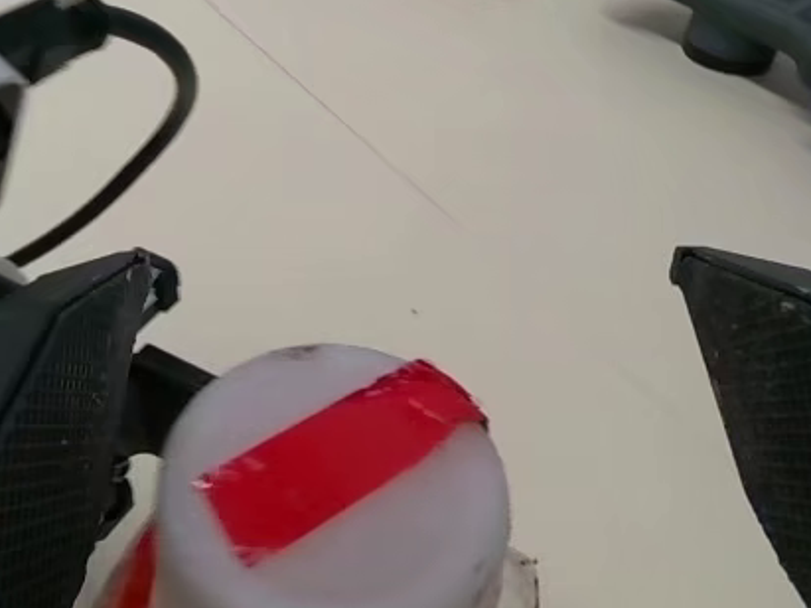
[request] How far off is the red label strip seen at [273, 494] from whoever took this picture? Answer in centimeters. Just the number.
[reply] 9.1
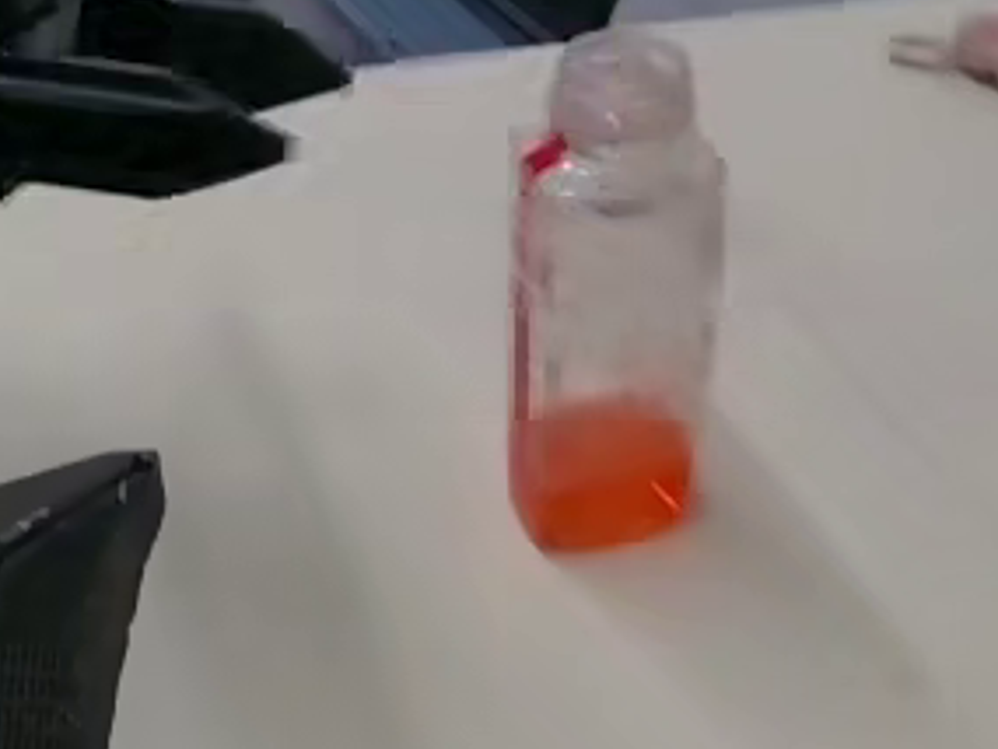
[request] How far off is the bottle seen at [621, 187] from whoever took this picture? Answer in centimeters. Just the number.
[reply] 35.3
